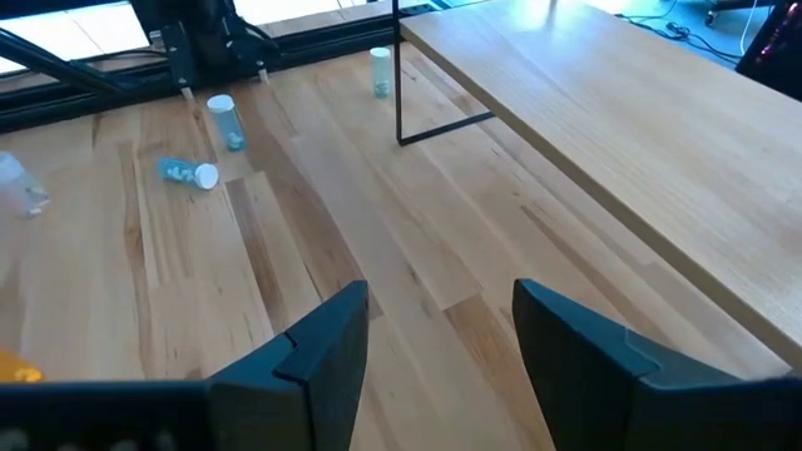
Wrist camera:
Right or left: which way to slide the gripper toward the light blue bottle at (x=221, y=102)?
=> Going by the photo, left.
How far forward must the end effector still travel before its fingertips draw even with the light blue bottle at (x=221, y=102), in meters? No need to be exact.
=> 0.37 m along the approach axis.
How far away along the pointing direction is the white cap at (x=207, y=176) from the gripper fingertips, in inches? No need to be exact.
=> Roughly 13 in.
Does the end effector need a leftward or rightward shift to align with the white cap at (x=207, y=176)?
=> Should be left.
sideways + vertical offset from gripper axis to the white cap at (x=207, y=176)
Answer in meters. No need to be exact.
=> The gripper should go 0.23 m left and 0.05 m down.
